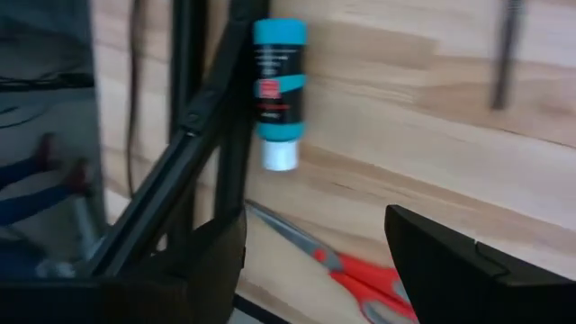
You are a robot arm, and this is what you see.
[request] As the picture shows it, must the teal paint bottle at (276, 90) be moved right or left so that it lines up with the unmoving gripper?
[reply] right
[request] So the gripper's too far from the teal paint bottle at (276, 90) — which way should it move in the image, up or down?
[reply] up
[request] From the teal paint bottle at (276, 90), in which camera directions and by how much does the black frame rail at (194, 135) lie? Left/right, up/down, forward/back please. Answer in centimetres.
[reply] left by 6; down by 3; back by 2
